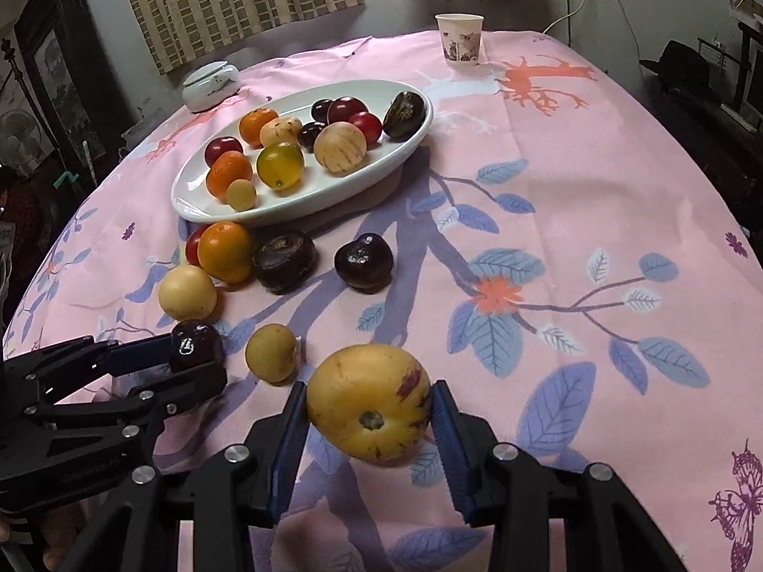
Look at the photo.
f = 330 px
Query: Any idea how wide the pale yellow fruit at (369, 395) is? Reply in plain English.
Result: The pale yellow fruit at (369, 395): about 4.3 centimetres.
